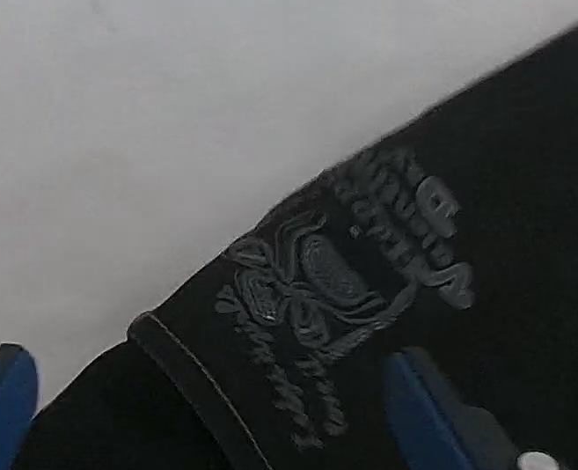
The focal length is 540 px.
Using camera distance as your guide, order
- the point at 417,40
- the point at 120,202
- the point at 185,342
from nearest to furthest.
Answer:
the point at 185,342, the point at 120,202, the point at 417,40

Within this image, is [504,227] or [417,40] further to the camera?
[417,40]

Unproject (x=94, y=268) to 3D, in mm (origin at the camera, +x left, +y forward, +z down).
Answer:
(80, 216, 15)

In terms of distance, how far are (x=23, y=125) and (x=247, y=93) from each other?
0.376 feet

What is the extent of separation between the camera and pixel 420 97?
0.280m

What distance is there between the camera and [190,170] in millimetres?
243

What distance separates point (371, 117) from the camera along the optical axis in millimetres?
269

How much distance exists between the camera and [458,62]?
29.5 centimetres

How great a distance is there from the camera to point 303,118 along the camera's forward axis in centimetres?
26.4

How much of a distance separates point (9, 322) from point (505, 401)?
199 millimetres

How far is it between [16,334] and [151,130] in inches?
4.48

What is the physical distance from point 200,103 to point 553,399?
210 millimetres

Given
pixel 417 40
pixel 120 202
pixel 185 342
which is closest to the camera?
pixel 185 342

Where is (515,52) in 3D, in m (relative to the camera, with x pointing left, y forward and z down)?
(-0.143, 0.305, -0.110)

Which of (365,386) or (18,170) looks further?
(18,170)

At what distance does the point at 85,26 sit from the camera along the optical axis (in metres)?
0.279

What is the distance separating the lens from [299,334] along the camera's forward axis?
189 mm

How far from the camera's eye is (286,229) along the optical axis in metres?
0.207

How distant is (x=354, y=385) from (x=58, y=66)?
21.9 cm

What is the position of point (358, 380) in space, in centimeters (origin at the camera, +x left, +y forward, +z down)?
(-2.5, 18.5, 5.0)

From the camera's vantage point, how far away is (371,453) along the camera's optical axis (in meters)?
0.175

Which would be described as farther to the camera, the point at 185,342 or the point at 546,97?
the point at 546,97

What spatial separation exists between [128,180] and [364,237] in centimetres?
10.8
